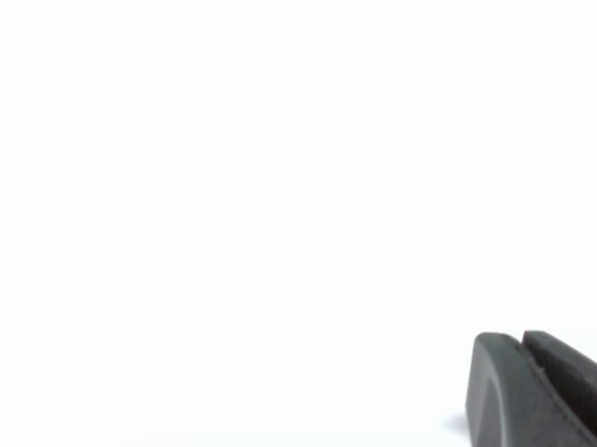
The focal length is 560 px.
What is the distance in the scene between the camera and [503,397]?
0.085 metres

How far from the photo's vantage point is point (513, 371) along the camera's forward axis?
0.300 ft

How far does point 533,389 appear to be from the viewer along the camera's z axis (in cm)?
8.6
